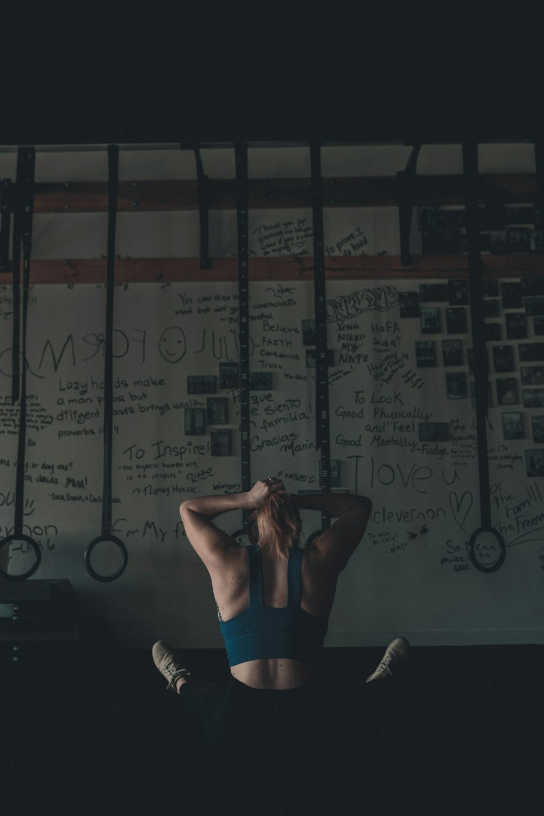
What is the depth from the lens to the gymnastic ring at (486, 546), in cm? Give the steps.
Opposite edges: (488, 527), (488, 574)
Actual size across the line of sight ≈ 20.0 cm
Size in the image = 574 − 527 = 47 px
Focal length ≈ 590 px
Distance = focal length × actual size / size in the image = 590 × 20.0 / 47 = 251.1 cm
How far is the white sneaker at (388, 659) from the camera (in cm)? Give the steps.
Opposite edges: (405, 638), (376, 682)
Actual size across the line of sight ≈ 18.6 cm
Size in the image = √((405 − 376)² + (682 − 638)²) = 53 px
Distance = focal length × actual size / size in the image = 590 × 18.6 / 53 = 207.1 cm
